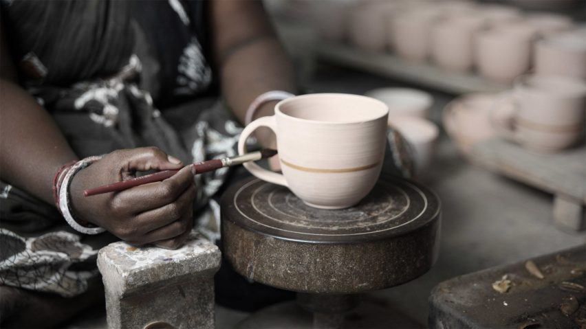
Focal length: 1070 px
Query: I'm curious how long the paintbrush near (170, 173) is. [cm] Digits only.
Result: 17
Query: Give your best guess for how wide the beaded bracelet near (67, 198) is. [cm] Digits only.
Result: 6
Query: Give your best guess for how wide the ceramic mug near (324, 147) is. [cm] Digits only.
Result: 12
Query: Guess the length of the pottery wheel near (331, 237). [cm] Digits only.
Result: 18
